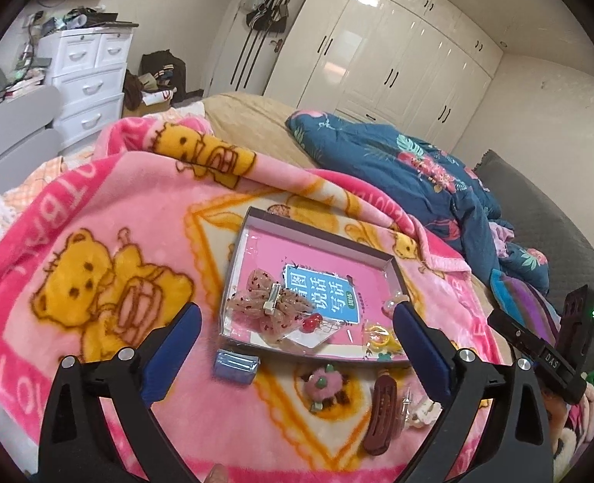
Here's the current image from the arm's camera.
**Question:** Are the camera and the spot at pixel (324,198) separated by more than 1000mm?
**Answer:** No.

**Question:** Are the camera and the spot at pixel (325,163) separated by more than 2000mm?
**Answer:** No.

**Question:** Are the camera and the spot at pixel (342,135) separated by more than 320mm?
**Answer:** Yes.

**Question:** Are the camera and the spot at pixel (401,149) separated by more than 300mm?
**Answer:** Yes.

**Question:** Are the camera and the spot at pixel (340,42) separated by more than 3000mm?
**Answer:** No.

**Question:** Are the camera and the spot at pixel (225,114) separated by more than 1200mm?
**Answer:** No.

